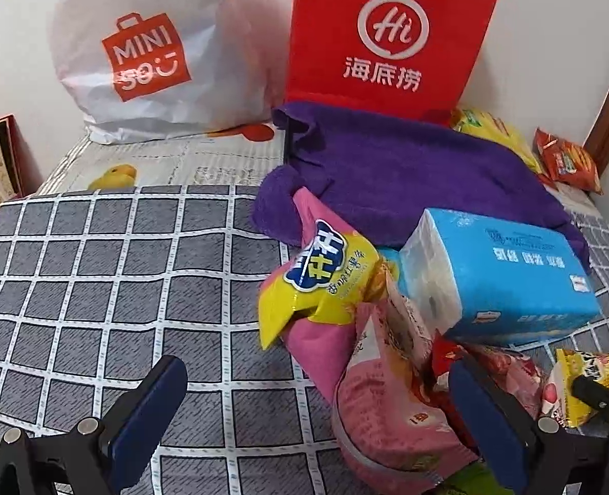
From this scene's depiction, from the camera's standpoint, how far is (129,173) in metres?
0.288

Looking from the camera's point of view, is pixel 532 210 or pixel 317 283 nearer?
pixel 317 283

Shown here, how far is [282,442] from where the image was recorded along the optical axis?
0.472ft

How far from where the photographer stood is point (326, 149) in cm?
34.6

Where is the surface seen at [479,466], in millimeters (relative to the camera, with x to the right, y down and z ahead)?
(83, 103, 106)

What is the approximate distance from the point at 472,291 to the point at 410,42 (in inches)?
11.90

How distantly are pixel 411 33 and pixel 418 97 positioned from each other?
8.8 centimetres

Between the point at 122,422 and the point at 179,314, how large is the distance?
128 millimetres

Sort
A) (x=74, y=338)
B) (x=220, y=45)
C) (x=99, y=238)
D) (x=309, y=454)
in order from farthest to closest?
(x=220, y=45) → (x=99, y=238) → (x=74, y=338) → (x=309, y=454)

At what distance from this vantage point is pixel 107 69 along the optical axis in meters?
0.259

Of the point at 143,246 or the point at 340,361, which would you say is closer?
the point at 340,361

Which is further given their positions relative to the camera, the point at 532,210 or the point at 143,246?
the point at 532,210

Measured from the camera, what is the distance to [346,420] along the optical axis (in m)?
0.116

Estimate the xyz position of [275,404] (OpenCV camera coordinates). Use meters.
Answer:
(-0.017, 0.087, 0.159)

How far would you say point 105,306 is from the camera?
18.4 centimetres

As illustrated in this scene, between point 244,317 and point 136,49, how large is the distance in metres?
0.297

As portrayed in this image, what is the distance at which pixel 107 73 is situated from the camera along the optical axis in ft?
0.856

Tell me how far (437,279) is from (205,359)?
0.150 m

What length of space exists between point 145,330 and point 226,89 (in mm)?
268

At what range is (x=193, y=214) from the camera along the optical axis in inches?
9.67

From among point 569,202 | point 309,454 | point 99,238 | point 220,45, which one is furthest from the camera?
point 569,202

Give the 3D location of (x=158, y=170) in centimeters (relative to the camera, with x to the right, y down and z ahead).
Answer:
(-15.2, -8.1, 29.5)

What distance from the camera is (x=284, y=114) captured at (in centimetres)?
33.9
